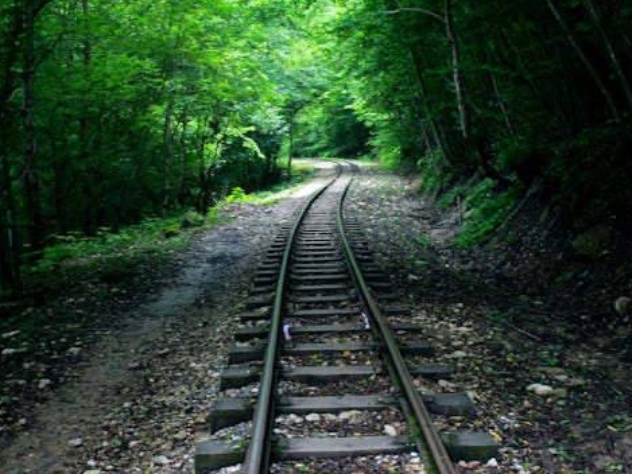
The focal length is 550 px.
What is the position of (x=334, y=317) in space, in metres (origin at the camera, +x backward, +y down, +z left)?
(-6.48, 0.92, -0.23)

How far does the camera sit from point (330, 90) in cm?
2888

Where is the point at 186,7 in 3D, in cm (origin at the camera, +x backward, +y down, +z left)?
(-1357, -573, 320)

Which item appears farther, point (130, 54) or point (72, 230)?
point (72, 230)

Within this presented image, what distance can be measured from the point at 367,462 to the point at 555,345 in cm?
286

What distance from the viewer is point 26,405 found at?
498 cm

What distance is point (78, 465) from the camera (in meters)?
4.02

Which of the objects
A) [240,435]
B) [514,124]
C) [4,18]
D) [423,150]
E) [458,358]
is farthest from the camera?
[423,150]

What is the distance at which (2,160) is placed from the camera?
980 centimetres

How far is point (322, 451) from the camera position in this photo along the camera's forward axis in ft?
12.1

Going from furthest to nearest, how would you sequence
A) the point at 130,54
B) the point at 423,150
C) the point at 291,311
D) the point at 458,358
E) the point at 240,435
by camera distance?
the point at 423,150, the point at 130,54, the point at 291,311, the point at 458,358, the point at 240,435

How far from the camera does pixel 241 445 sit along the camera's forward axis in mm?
3794

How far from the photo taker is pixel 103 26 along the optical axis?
11.5 m

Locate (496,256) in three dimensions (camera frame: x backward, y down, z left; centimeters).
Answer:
(-908, 32, -302)

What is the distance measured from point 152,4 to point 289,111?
18.1 meters

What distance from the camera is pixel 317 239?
11.3 m

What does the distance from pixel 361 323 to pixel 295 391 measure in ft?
5.26

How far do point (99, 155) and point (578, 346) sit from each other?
13413 mm

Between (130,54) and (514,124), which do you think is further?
(130,54)

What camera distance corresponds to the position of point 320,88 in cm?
3355

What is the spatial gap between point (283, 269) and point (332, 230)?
4004mm

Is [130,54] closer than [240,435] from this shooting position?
No

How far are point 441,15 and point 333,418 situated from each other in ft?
27.2
